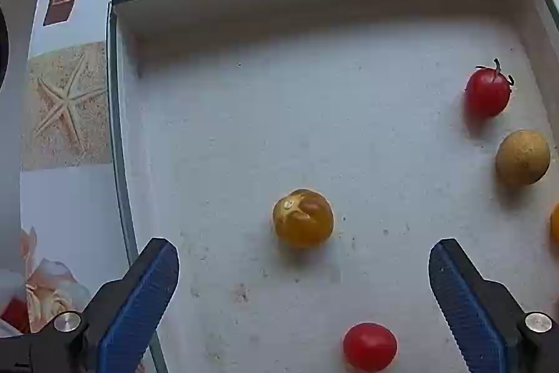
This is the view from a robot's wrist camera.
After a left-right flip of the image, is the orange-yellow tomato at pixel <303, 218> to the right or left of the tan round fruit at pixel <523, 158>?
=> right
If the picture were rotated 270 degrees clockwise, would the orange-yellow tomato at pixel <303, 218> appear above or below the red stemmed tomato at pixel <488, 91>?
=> below
